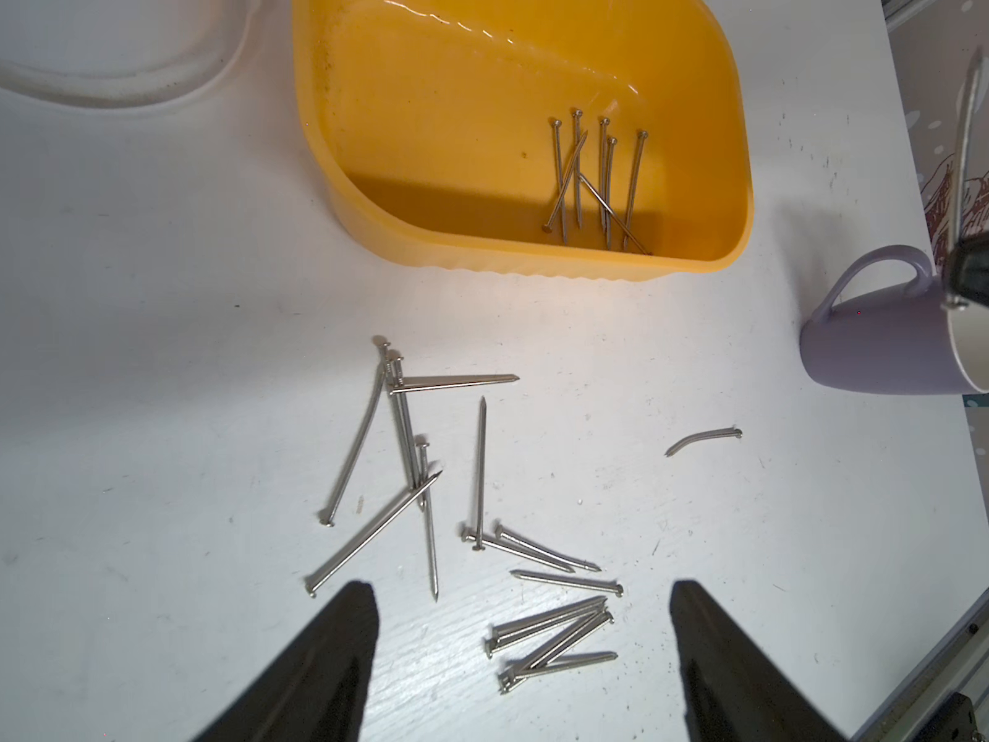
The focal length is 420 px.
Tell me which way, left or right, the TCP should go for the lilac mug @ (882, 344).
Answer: The answer is right.
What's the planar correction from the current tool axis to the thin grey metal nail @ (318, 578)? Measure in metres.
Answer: Move 0.096 m to the left and 0.078 m down.
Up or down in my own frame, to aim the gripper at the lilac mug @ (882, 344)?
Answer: For pointing at the lilac mug @ (882, 344), the required vertical shift in the tool frame is down.
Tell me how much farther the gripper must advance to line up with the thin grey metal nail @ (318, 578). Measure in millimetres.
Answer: Looks like 65 mm.
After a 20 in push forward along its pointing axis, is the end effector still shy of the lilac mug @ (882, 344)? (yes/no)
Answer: No
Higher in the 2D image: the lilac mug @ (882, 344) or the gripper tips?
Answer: The lilac mug @ (882, 344) is higher in the 2D image.
